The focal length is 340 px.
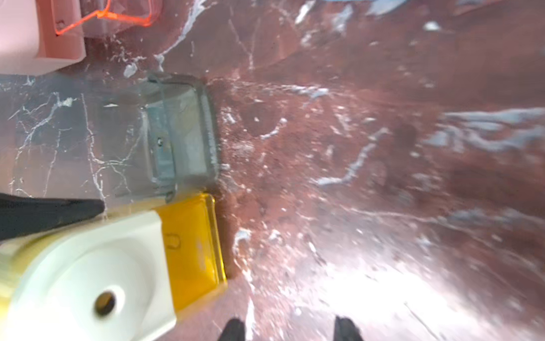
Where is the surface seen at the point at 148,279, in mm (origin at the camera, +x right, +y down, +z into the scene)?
(-48, 39, 138)

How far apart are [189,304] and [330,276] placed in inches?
2.58

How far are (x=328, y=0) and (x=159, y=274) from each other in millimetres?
121

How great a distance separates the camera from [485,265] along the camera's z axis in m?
0.115

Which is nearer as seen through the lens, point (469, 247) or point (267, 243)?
point (469, 247)

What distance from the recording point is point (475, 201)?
114 millimetres

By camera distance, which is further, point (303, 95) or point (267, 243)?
point (267, 243)

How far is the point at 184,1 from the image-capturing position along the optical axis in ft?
0.566

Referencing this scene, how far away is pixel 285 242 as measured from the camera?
6.28 inches

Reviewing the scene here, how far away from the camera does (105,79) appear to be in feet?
0.716

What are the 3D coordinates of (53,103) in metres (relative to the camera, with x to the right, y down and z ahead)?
(-0.163, -0.048, 0.256)

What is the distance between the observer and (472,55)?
0.107 m

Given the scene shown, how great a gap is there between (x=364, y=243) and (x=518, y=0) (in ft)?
0.312

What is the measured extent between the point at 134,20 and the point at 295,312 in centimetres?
16.3

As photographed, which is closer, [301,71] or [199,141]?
[301,71]

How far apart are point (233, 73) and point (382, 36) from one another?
0.073 meters

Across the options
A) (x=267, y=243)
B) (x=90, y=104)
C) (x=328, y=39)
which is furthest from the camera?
(x=90, y=104)

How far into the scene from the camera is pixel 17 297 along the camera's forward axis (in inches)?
4.47

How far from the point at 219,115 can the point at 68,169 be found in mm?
153

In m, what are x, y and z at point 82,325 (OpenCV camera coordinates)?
(-0.062, 0.047, 0.118)

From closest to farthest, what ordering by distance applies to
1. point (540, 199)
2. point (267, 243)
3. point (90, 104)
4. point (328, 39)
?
point (540, 199) < point (328, 39) < point (267, 243) < point (90, 104)

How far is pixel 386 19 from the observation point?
120mm

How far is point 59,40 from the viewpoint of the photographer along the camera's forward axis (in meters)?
0.208
